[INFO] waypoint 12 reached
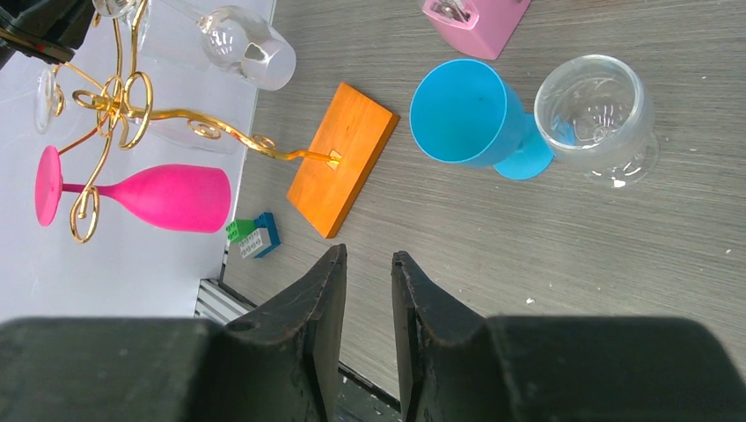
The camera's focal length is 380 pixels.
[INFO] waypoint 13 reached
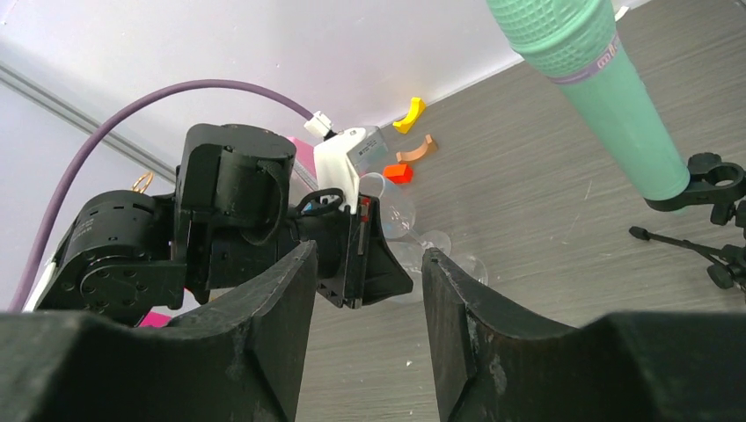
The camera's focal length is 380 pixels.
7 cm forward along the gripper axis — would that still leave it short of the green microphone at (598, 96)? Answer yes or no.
Yes
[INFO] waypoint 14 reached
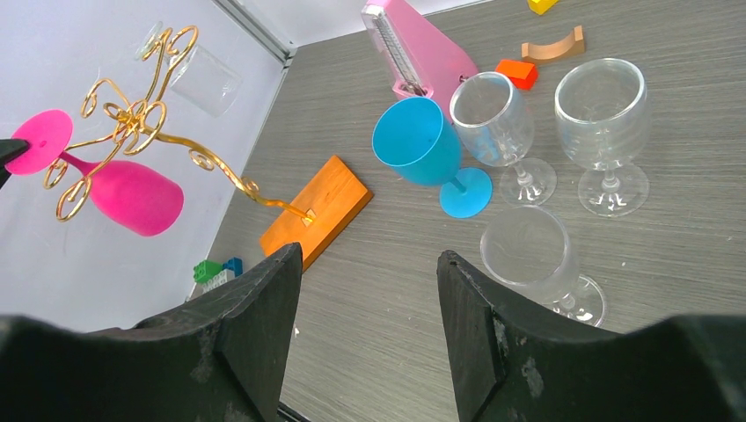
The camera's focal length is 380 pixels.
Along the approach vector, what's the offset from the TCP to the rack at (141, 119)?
Around 25.9 cm to go.
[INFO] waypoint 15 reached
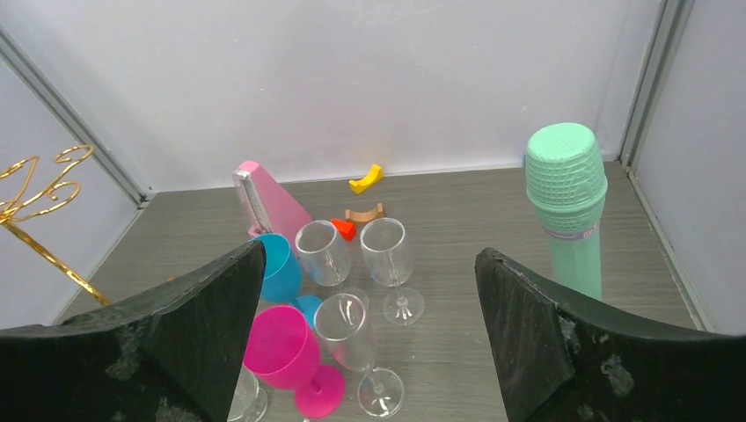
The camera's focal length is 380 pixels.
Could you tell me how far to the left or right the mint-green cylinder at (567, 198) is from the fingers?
11.5 cm right or so.
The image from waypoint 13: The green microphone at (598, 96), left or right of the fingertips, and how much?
Roughly 11.9 cm right.
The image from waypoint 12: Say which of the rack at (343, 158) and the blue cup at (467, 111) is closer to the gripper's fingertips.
The blue cup is nearest.
